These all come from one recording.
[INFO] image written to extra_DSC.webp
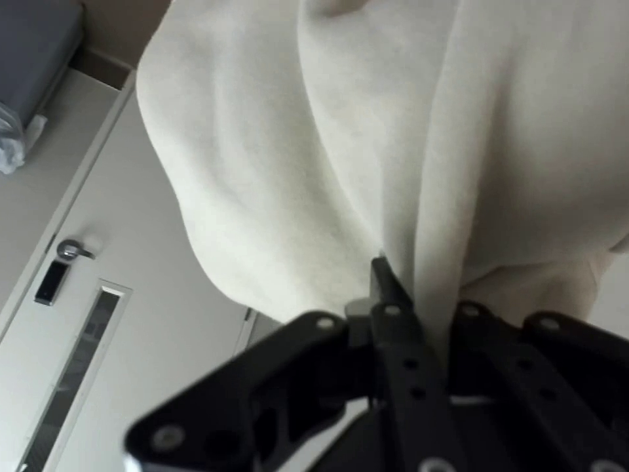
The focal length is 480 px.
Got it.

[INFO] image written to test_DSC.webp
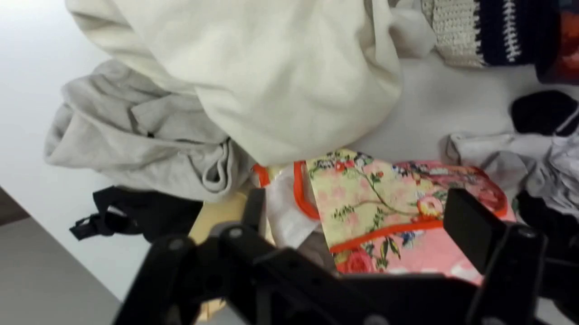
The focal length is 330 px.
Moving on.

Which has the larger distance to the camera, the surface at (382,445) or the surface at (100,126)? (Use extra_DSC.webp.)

surface at (100,126)

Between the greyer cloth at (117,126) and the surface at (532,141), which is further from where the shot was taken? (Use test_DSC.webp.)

surface at (532,141)

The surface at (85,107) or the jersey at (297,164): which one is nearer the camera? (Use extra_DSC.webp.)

jersey at (297,164)

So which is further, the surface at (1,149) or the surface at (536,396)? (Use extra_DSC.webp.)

surface at (1,149)

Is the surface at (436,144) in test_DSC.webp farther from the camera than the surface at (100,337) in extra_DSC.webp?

no

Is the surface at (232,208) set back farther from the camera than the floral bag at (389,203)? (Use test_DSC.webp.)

yes

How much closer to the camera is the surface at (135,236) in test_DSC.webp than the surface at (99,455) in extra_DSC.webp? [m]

1.13

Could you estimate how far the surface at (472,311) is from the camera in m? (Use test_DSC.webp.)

0.07

